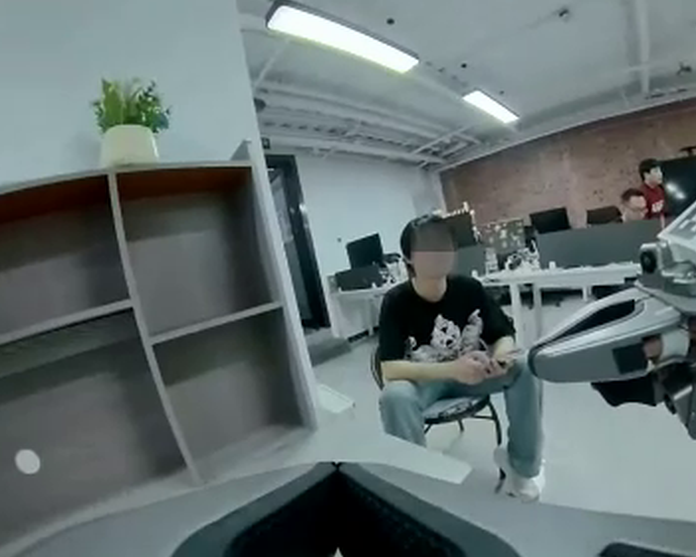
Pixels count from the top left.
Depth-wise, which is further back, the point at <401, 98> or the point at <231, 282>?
The point at <401, 98>.
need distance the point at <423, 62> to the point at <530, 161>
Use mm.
About 2995 mm.
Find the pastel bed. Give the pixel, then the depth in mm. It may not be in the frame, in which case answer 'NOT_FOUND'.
NOT_FOUND
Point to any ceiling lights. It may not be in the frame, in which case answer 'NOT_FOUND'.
<344, 38>
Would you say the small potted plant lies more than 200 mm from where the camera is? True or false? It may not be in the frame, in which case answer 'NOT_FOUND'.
True.
